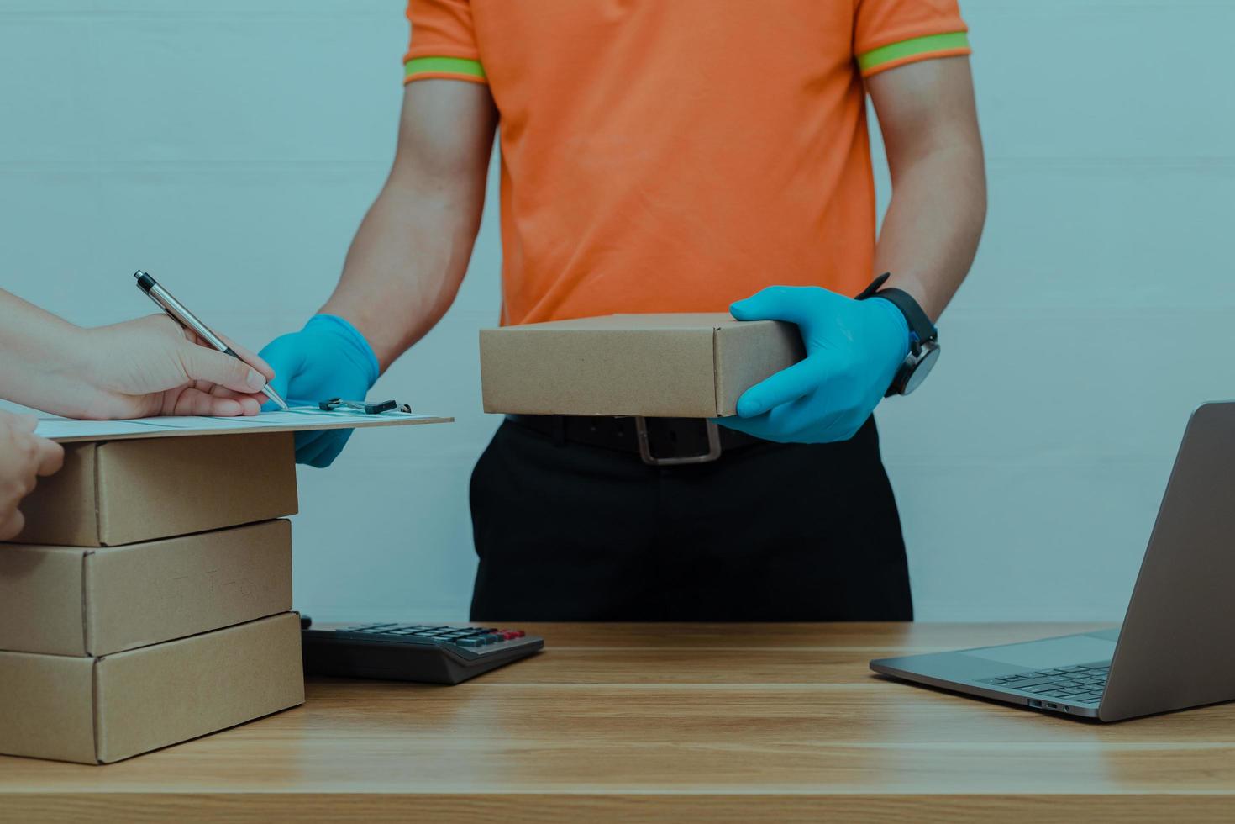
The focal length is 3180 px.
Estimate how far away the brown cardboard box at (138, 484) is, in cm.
208.1
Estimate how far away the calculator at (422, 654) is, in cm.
225.5
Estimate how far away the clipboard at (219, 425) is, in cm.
210.0
